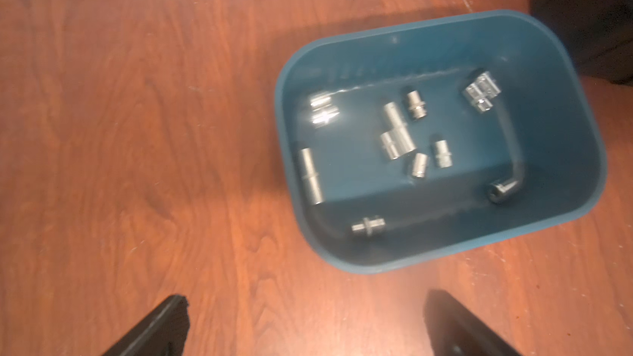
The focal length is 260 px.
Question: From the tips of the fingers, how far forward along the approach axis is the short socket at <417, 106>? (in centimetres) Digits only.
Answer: 18.4

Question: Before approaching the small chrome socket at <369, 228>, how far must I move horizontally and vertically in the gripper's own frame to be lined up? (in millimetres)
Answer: 51 right and 67 down

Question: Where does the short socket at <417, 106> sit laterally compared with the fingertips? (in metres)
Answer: 0.106 right

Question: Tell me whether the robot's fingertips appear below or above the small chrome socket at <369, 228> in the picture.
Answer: below

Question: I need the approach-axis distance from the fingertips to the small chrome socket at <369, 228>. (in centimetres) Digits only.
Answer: 10.9

